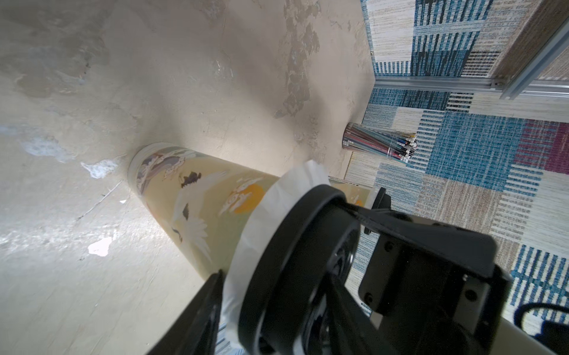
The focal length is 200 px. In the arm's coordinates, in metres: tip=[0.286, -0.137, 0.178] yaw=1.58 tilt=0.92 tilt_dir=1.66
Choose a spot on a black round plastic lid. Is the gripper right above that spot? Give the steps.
Black round plastic lid: at (276, 260)
Where the gripper would land: (135, 186)
Error right in the picture ~ -0.009 m, after correcting for the viewing angle (in raw pixels, the point is right of the landing spot)
Error up in the picture ~ 0.026 m, after correcting for the viewing angle (in raw pixels, the point is below the landing spot)
Picture right, in the arm's axes = (cos(yaw), sin(yaw)) = (cos(1.58), sin(1.58)) = (-0.009, 1.000)
Picture up, in the arm's axes = (-sin(yaw), cos(yaw)) = (-1.000, -0.009)
Move = error right * picture right + error up * picture up = -0.009 * (-0.009, 1.000) + 0.026 * (-1.000, -0.009) = (-0.026, -0.009) m
New position = tip + move = (0.286, -0.137) + (-0.026, -0.009) = (0.260, -0.146) m
Length of the move = sqrt((-0.026)**2 + (-0.009)**2) = 0.028 m
Lined up (within 0.02 m)? 0.028 >= 0.02, so no
